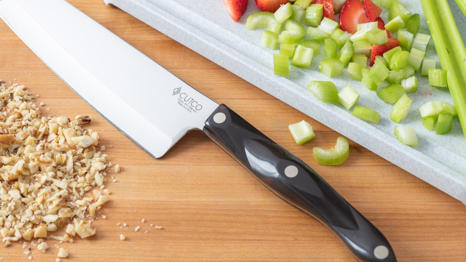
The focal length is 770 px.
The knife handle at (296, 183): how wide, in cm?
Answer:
2.3 cm.
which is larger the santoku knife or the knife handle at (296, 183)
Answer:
The santoku knife.
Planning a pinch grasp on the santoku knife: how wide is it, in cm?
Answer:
4.7 cm.
